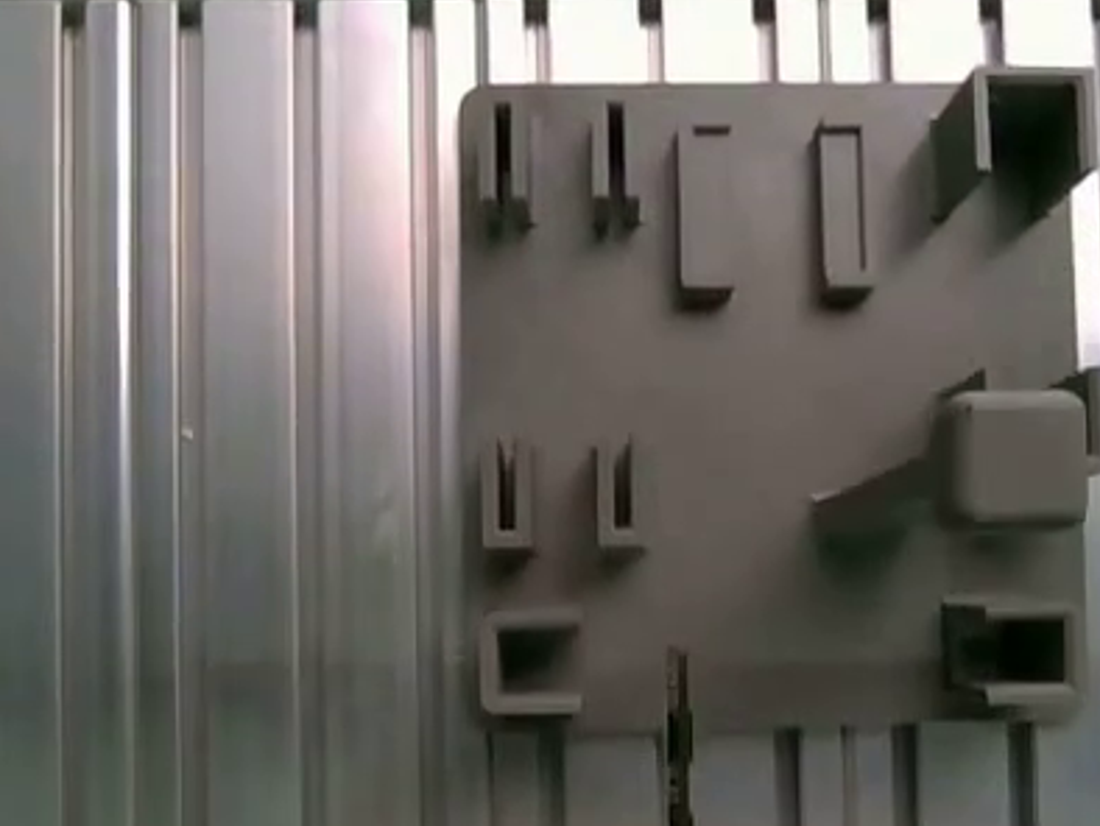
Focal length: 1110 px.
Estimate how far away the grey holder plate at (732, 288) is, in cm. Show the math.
True size ≈ 21.4 cm
Edge pixels: (773, 89), (785, 725)
Size in the image = √((785 - 773)² + (725 - 89)²) = 636 px
Depth = focal length × true size / size in the image = 1110 × 21.4 / 636 = 37.3 cm
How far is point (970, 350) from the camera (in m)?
0.37
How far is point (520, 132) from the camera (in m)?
0.35
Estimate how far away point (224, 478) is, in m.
0.37
